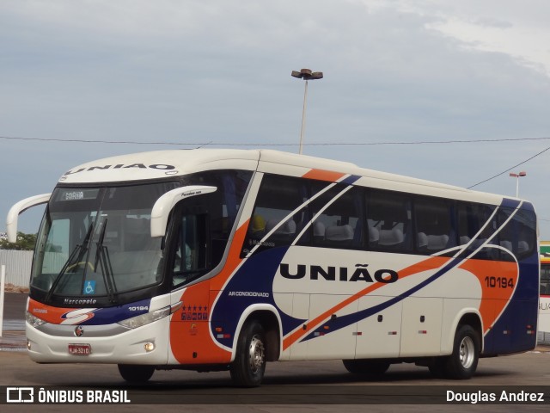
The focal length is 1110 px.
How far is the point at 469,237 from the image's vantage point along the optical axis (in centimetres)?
2241

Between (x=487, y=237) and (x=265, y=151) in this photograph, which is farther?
(x=487, y=237)

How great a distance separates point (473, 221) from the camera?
74.4ft

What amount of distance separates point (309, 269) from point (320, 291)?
50 cm

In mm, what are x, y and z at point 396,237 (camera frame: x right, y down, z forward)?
(2211, 555, 20172)

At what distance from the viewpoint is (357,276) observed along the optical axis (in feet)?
62.7

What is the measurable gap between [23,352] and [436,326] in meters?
8.60

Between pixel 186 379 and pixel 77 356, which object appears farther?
pixel 186 379

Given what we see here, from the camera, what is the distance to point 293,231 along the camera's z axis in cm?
1758

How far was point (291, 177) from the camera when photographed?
17.8 meters

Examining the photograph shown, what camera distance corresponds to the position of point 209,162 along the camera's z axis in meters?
16.4

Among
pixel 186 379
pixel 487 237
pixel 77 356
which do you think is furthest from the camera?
pixel 487 237

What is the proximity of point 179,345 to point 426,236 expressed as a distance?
715cm

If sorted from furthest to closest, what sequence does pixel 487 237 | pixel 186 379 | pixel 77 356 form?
pixel 487 237, pixel 186 379, pixel 77 356

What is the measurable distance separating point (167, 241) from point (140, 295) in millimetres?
842

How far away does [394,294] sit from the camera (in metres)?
20.0

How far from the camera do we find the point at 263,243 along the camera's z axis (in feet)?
55.8

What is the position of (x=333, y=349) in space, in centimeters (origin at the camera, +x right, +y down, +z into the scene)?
(98, 238, 1845)

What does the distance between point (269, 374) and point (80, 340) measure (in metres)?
6.52

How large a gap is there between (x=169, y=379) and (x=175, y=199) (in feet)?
16.0

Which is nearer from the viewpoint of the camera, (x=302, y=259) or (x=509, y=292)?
(x=302, y=259)

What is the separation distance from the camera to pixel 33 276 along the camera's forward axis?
16.1 metres

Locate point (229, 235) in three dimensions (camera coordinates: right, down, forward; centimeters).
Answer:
(-68, 42, 1631)
